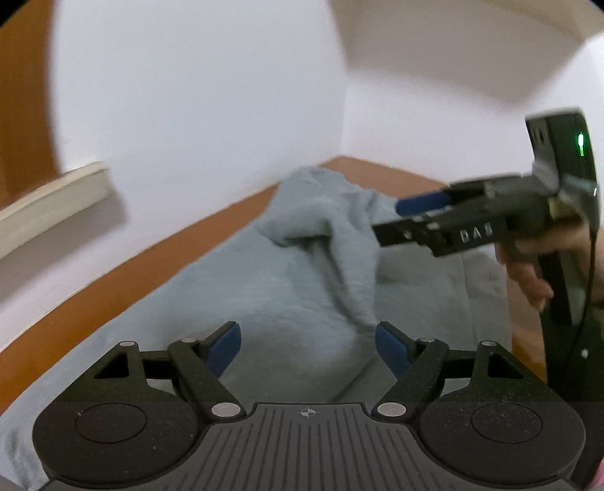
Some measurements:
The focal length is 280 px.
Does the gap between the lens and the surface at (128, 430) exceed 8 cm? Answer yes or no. no
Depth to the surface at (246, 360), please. 16.7 cm
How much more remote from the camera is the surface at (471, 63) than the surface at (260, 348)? 21.0 cm
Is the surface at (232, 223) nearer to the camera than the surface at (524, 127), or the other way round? the surface at (232, 223)
